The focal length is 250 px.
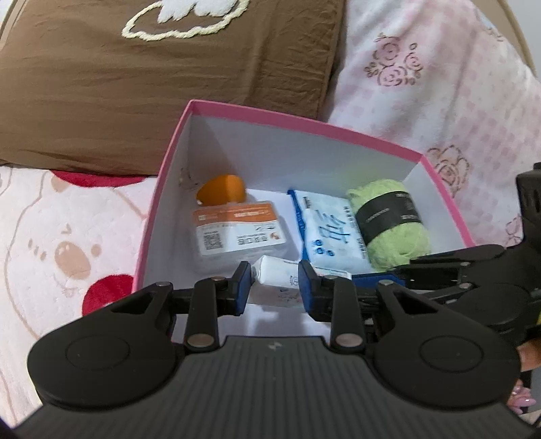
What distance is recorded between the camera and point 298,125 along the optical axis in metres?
0.239

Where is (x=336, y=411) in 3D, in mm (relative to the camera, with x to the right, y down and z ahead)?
(13, 41, 37)

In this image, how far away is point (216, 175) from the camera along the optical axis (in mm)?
281

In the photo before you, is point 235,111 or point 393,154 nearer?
point 235,111

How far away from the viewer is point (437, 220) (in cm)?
25.0

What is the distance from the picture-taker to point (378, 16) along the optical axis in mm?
230

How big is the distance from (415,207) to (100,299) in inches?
13.39

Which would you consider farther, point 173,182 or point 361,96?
point 361,96

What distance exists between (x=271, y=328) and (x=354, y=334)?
0.164 meters

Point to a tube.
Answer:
(279,275)

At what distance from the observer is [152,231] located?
0.127 m

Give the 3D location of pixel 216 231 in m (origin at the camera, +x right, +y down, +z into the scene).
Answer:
(-0.050, 0.020, 0.218)

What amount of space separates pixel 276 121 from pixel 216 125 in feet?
0.192

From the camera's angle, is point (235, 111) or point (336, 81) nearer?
point (235, 111)

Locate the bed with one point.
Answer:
(51, 236)

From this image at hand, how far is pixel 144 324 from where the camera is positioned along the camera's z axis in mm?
61

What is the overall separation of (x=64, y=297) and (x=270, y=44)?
322 mm

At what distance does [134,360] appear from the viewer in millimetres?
48

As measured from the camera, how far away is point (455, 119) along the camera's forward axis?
0.871 ft
